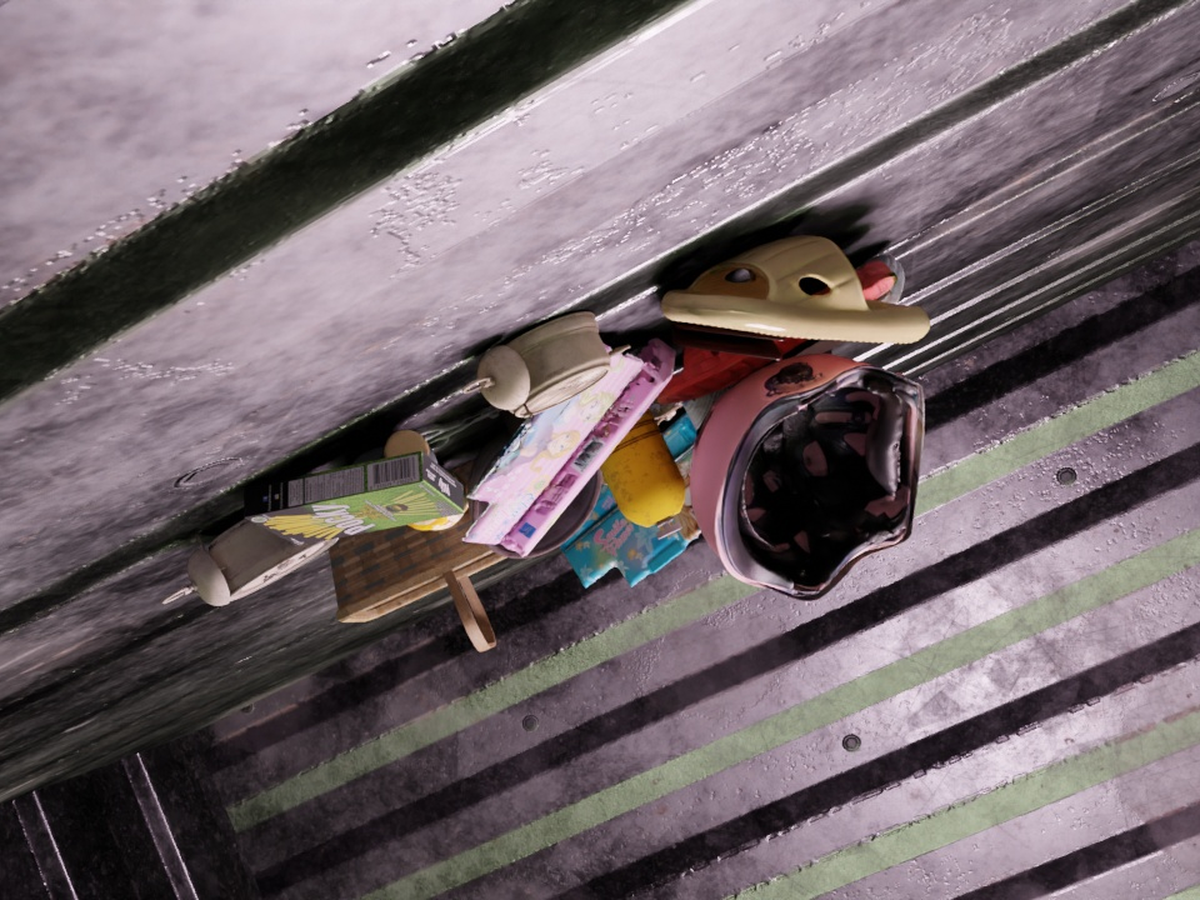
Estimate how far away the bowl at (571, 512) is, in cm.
115.1
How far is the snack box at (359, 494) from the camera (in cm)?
90.0
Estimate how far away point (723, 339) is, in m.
0.93
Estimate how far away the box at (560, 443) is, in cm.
100.9
